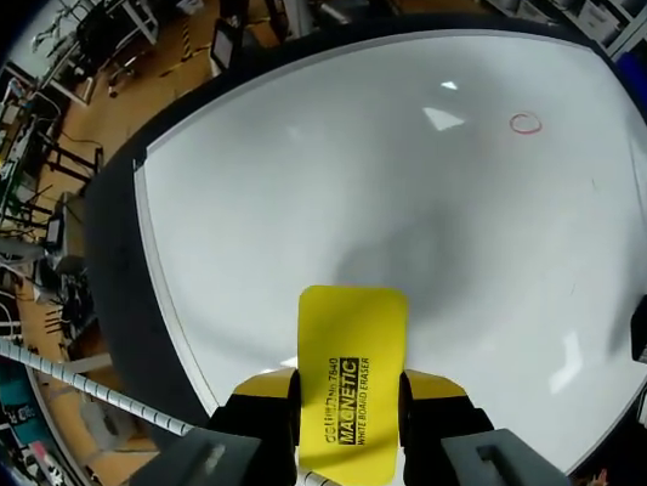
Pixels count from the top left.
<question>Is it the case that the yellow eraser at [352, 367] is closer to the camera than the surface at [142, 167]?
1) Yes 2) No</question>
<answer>1)</answer>
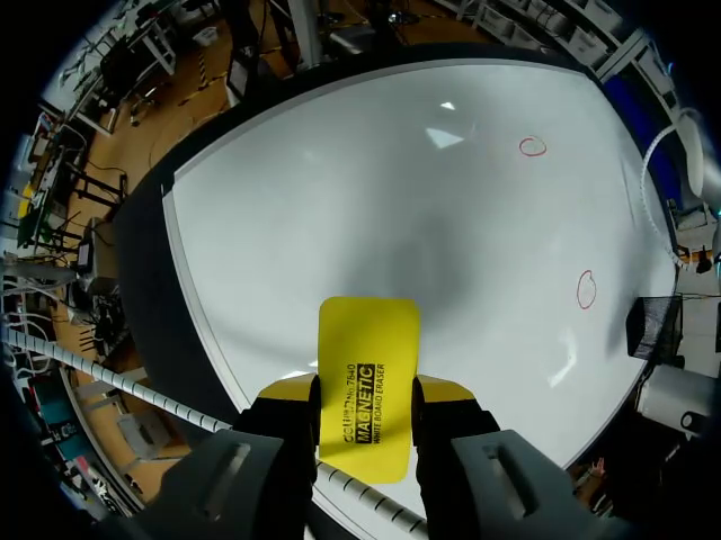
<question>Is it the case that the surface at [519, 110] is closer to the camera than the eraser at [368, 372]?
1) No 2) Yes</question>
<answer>1)</answer>
